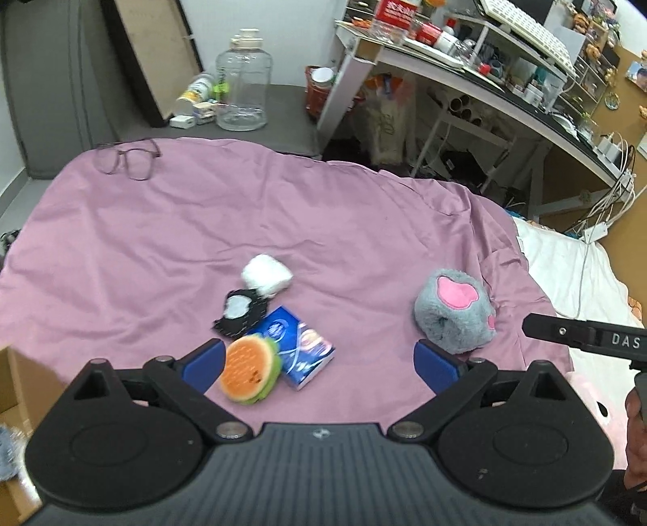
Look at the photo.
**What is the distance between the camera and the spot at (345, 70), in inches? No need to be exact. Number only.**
17

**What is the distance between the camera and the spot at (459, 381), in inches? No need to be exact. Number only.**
3

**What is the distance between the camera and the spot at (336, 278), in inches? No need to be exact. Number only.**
14

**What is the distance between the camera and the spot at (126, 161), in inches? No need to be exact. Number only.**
15

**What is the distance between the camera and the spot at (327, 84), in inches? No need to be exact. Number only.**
23

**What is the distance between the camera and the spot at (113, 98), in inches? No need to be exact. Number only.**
17

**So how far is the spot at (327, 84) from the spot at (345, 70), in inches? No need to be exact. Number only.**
6

